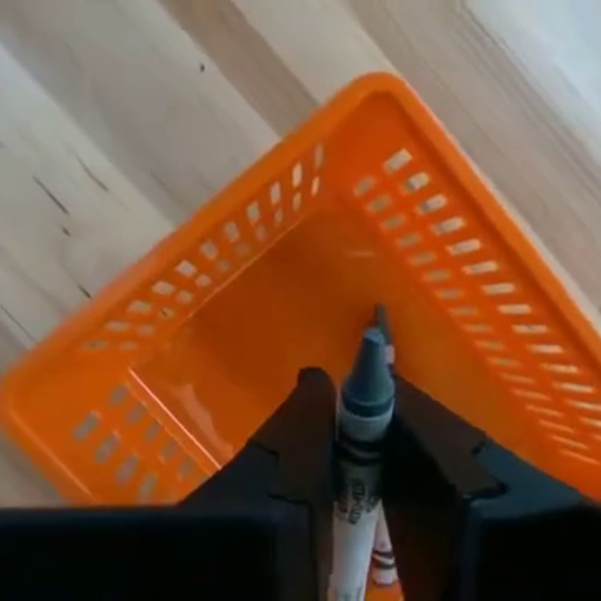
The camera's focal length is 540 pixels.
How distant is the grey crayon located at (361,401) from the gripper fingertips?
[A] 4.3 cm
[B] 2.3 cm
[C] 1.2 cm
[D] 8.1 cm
[B] 2.3 cm
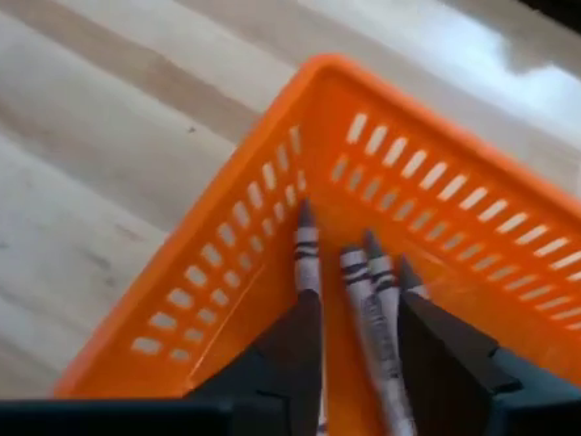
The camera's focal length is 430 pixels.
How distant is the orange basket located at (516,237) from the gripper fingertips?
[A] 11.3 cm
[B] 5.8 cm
[B] 5.8 cm
